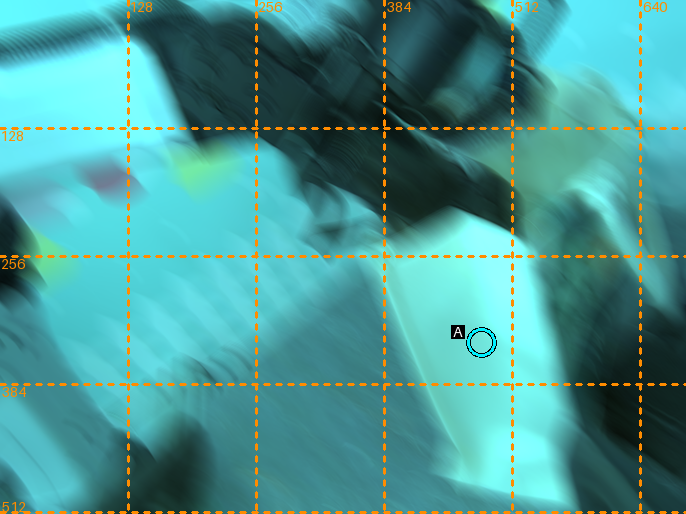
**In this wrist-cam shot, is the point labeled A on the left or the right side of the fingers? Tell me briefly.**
Right, judging by the image.

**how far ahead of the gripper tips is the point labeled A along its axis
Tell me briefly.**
About 0.140 metres along the axis.

